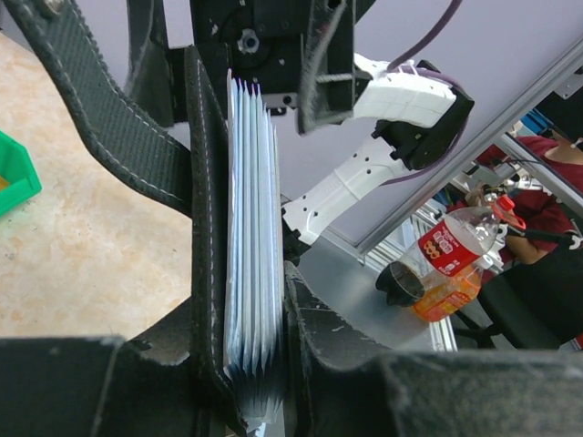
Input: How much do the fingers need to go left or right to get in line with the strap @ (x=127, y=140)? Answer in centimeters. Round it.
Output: 3 centimetres left or so.
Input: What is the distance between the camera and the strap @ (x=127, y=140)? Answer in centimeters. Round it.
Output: Roughly 10 centimetres from the viewpoint.
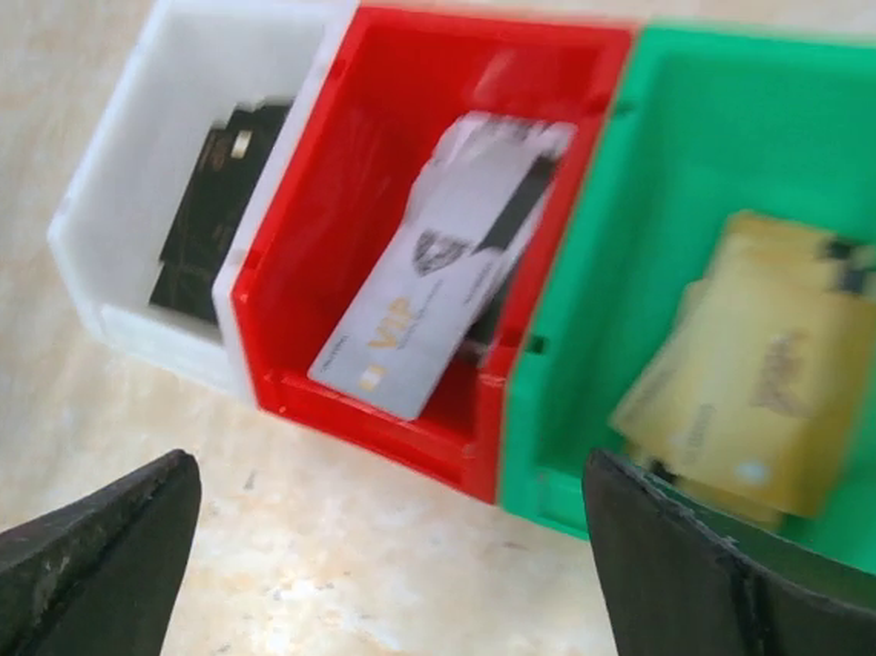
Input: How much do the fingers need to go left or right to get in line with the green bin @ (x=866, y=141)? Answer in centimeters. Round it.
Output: 16 centimetres right or so.
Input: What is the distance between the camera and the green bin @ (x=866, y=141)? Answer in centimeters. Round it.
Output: Roughly 22 centimetres from the viewpoint.
